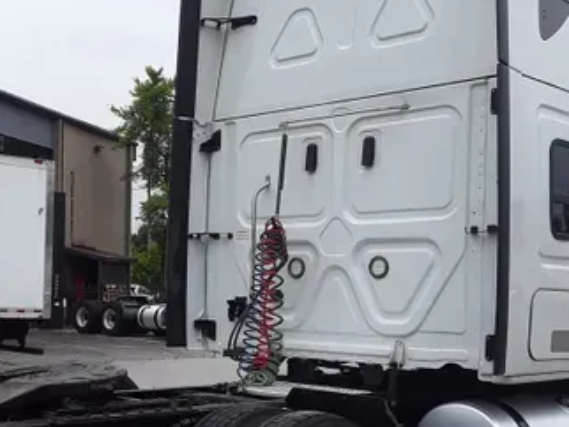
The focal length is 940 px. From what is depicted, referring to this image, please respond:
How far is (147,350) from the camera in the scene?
21.8 meters

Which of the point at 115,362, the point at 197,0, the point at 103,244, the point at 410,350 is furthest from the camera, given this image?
the point at 103,244

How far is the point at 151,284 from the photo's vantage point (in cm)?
3865

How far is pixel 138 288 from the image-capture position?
1350 inches

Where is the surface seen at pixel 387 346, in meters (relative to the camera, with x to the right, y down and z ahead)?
(0.59, 0.77, 5.43)

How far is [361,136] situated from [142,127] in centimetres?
2887

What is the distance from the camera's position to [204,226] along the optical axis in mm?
6304

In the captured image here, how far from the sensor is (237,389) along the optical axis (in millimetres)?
5300

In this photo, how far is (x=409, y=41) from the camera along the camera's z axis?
18.5 ft

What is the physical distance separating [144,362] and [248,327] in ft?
4.49

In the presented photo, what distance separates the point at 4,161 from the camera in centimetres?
1462

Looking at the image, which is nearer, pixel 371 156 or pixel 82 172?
pixel 371 156

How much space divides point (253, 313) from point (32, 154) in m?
28.3

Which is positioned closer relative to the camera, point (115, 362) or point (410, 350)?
point (115, 362)

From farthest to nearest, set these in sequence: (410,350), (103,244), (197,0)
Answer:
(103,244) → (197,0) → (410,350)

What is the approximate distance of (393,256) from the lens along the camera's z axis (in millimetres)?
5525

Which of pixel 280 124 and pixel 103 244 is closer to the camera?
pixel 280 124

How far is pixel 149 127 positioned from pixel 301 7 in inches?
1110

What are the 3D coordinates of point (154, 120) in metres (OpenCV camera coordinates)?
(-4.66, -3.31, 33.54)

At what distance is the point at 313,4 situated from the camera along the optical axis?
19.9 ft

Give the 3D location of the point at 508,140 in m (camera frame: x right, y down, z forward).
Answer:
(1.17, -0.38, 5.13)

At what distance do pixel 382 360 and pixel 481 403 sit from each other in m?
0.59

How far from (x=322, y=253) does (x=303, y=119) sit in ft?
2.83
